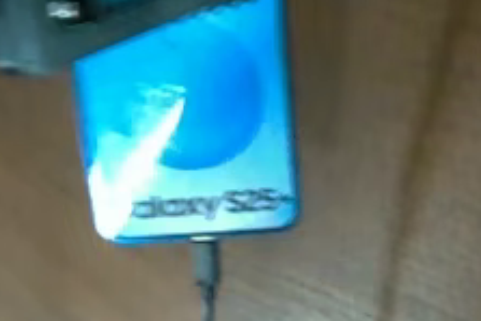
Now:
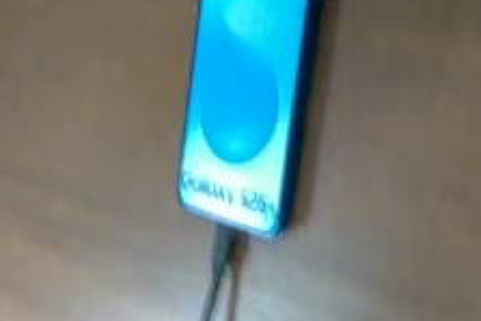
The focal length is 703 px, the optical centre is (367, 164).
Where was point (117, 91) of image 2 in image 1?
hidden
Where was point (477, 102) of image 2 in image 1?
out of view
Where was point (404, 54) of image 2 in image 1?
out of view
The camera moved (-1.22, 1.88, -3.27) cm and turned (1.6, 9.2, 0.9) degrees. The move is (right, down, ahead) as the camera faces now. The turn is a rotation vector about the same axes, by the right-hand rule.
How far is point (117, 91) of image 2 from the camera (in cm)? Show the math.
Match in image 1: hidden, so can't triangulate
Estimated depth ≈ 39.9 cm
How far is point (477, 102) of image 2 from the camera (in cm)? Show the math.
Match in image 1: out of view, so can't triangulate
Estimated depth ≈ 26.0 cm
